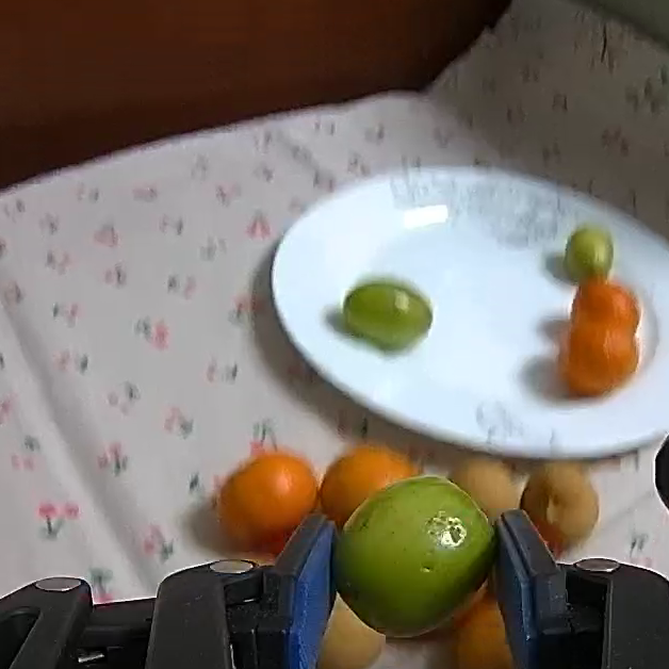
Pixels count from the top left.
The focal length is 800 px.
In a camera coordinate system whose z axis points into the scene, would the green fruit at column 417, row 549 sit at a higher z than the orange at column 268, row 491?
no
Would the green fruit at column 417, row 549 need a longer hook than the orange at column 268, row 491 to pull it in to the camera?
no
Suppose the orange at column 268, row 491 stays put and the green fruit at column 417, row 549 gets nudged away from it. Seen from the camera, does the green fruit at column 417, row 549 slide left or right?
right
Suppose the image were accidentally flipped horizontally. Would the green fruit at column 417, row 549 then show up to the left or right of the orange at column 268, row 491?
left
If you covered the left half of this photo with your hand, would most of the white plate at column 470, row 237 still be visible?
yes
